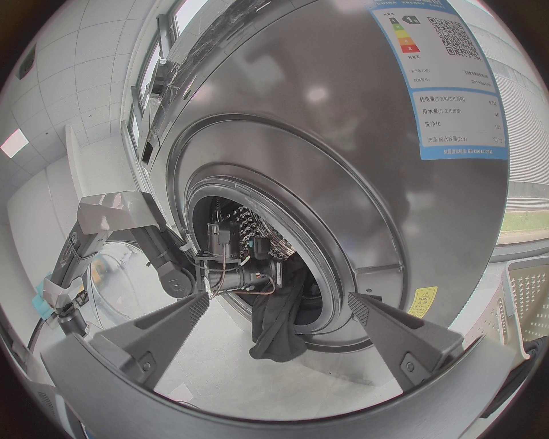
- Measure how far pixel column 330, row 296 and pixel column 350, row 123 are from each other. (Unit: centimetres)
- 16.5 centimetres
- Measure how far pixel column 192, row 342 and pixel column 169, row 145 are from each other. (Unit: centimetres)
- 85.9 centimetres
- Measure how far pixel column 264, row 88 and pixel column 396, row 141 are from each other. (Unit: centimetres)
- 9.0 centimetres
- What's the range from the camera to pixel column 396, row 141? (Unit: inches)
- 2.4 inches
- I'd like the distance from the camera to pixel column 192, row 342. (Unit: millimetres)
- 551 millimetres
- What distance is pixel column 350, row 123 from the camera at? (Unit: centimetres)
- 6.9 centimetres
